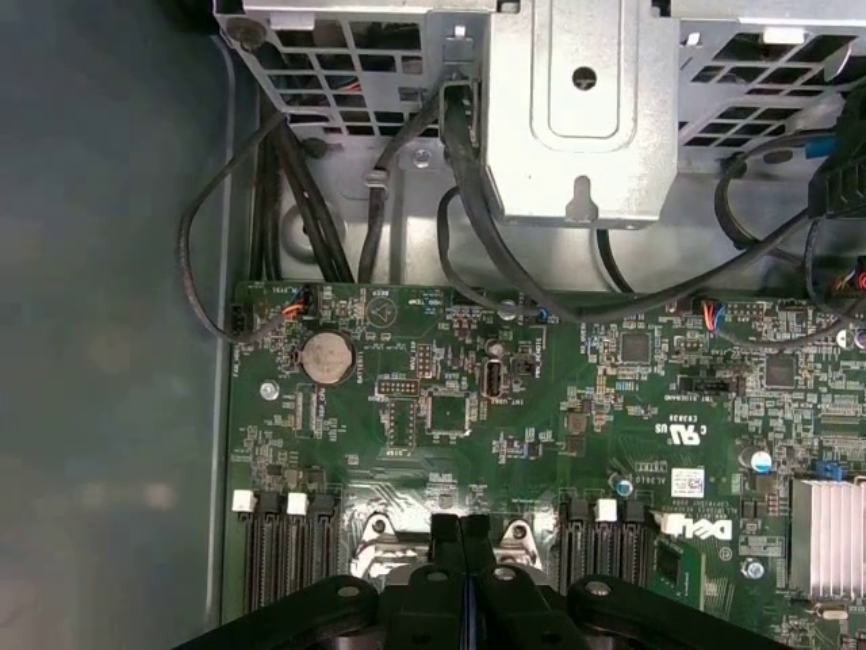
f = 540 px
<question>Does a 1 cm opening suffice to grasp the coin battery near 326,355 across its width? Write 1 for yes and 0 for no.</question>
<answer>0</answer>
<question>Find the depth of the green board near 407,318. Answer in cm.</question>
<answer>around 21.6 cm</answer>
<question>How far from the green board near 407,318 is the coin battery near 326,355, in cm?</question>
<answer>around 3.5 cm</answer>
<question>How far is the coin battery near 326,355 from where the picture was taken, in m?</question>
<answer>around 0.210 m</answer>
